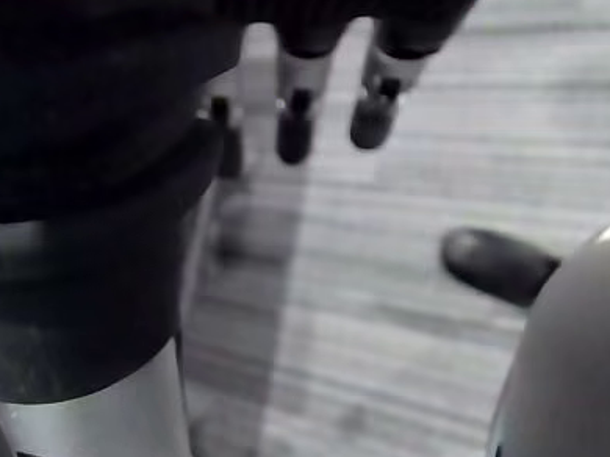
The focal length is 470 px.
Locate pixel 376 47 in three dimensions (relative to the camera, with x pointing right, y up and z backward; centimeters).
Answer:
(1.8, 4.5, -11.5)

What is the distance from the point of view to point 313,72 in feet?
0.38

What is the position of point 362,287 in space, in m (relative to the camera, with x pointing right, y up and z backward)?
(0.070, -0.072, -0.606)

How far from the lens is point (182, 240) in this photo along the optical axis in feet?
0.24

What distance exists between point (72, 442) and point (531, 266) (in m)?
0.52

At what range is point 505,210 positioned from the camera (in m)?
0.56

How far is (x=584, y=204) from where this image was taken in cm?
53.4

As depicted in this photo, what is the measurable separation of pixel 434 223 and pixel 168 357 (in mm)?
530

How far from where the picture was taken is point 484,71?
1.884ft

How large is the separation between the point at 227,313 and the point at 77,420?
1.988ft

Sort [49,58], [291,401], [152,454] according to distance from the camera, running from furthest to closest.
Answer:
1. [291,401]
2. [152,454]
3. [49,58]

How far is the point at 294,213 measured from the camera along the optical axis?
0.64m

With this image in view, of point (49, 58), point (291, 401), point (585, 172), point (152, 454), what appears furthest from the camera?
point (291, 401)

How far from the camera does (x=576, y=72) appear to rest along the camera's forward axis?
0.54 meters

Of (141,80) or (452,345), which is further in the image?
(452,345)

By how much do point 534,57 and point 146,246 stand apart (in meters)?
0.60

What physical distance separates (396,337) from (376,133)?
1.504ft

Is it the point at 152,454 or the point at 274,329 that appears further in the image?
the point at 274,329

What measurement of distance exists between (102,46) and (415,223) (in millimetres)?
564

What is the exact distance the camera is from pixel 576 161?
21.22 inches

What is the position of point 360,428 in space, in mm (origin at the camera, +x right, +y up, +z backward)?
(65, -237, -596)

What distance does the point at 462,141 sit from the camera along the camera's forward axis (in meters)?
0.58
